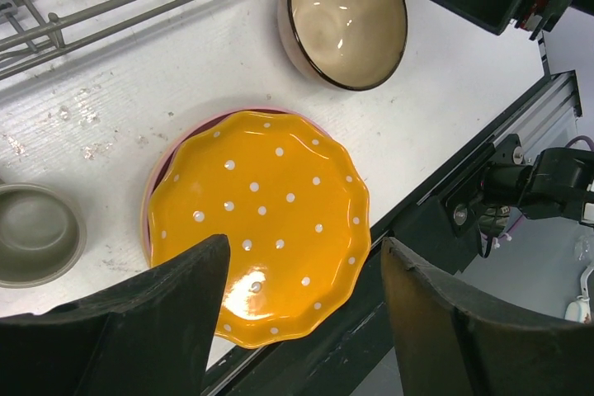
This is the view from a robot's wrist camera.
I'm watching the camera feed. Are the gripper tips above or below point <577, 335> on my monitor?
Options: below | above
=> above
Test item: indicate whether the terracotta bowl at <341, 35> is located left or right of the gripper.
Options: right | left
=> right
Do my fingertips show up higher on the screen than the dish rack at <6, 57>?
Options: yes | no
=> no
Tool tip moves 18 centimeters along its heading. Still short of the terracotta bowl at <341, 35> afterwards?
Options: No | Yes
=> Yes
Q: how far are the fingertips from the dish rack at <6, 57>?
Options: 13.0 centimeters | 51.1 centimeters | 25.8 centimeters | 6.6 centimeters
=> 25.8 centimeters
